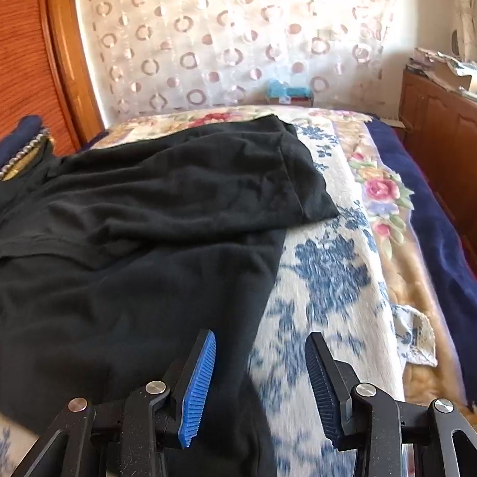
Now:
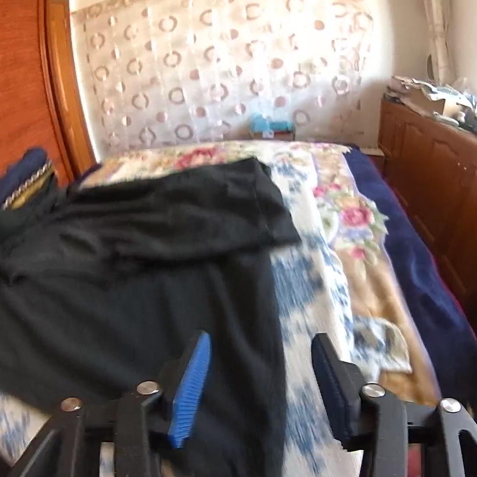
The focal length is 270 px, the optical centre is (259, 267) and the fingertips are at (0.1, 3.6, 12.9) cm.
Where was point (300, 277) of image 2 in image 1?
[336, 261]
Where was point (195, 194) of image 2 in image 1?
[205, 156]
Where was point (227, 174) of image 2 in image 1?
[244, 133]
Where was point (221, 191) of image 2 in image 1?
[238, 152]
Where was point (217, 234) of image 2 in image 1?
[233, 205]
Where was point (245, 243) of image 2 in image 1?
[269, 218]
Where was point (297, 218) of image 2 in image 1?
[330, 189]
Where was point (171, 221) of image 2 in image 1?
[175, 188]
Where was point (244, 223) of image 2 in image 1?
[268, 192]
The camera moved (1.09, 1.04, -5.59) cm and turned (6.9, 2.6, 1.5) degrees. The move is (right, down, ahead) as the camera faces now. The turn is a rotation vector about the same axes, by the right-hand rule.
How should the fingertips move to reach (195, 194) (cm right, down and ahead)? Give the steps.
Match in image 1: (205, 156)
Lens distortion: small
Corrected for the turn = (205, 156) rotated by (-6.9, -2.6, -1.5) degrees = (192, 193)
Shift in x = 192 - 195 = -3 px, too small to triangulate
Estimated depth ≈ 30.7 cm
Right of the camera ≈ -7.7 cm
Down from the camera ≈ -8.7 cm
Offset = (right, down, depth) - fingertips = (-7.7, -8.7, 30.7) - (0.1, 3.6, 12.9) = (-7.8, -12.3, 17.8) cm
Between the fingers? no
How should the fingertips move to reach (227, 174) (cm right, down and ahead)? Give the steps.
Match in image 1: (244, 133)
Lens distortion: too large to triangulate
Estimated depth ≈ 32.8 cm
Right of the camera ≈ -4.2 cm
Down from the camera ≈ -11.9 cm
Offset = (right, down, depth) - fingertips = (-4.2, -11.9, 32.8) - (0.1, 3.6, 12.9) = (-4.3, -15.5, 19.9) cm
Between the fingers? no
